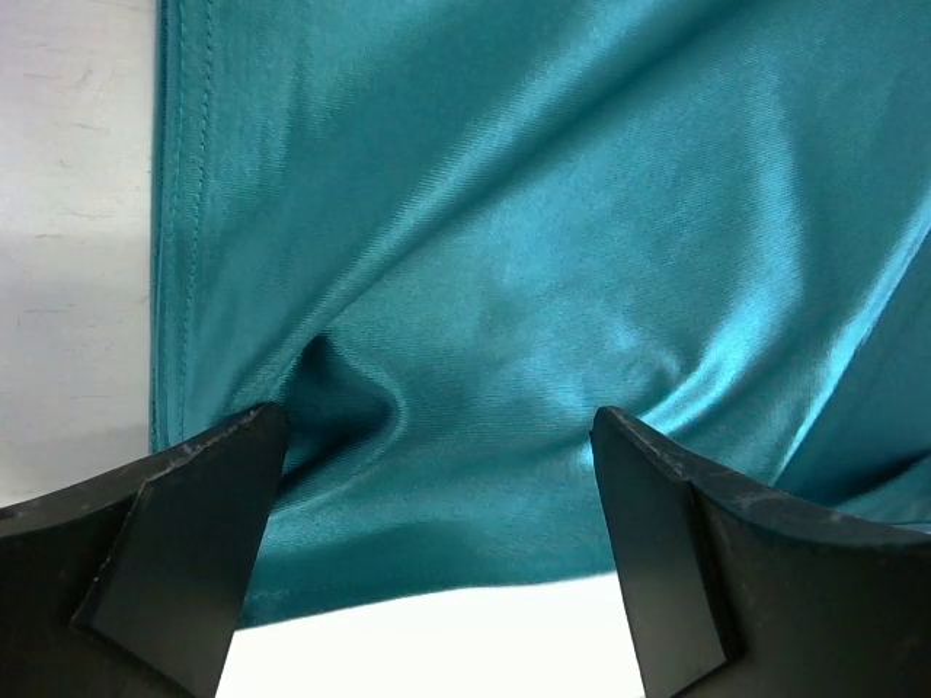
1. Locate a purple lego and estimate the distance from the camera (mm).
I don't see a purple lego.
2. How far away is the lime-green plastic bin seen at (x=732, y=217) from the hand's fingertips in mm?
I can't see the lime-green plastic bin here.
